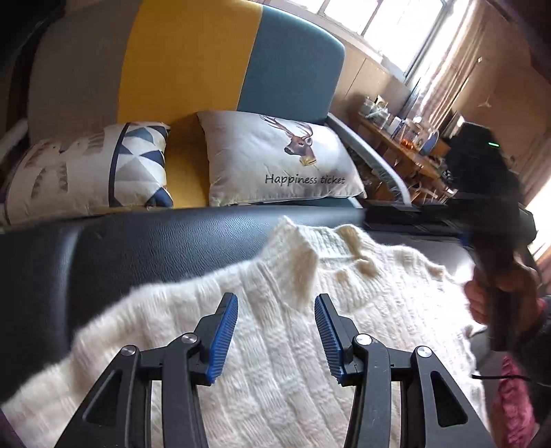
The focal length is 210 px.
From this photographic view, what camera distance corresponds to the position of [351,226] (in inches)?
9.67

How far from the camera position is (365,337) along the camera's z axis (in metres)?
0.076

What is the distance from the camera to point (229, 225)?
215 millimetres

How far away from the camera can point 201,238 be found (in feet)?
0.637

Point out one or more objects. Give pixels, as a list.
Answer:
- yellow-and-blue sofa (214, 62)

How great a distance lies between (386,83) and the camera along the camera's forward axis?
93.8 cm

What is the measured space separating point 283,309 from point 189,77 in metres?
0.644

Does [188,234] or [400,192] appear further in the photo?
[400,192]

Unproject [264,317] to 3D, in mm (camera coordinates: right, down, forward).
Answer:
(-8, 56, 148)

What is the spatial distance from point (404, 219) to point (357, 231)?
0.333ft

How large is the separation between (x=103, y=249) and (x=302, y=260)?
0.599 ft

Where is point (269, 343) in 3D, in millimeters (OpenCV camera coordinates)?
(-4, 73, 138)

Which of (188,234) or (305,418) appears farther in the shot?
(188,234)

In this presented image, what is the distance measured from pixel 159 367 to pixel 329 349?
7.2 centimetres

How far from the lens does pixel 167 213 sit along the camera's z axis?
198 mm

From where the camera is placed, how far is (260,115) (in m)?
0.560

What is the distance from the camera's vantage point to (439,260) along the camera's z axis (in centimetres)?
35.6

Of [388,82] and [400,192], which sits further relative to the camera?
[388,82]
